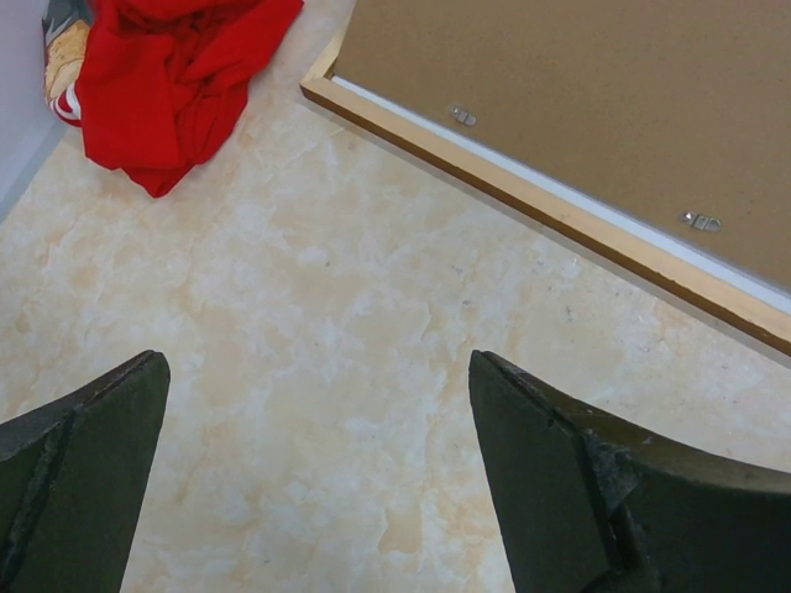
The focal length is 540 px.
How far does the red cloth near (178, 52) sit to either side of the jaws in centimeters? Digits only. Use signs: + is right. -11.6
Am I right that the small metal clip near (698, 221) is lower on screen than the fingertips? no
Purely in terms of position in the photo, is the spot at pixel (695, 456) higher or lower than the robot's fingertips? lower
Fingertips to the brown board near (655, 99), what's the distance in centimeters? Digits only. 31.4
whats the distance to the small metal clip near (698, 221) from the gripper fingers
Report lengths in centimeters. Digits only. 32.5
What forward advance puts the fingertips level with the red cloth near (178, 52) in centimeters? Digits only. 35.9
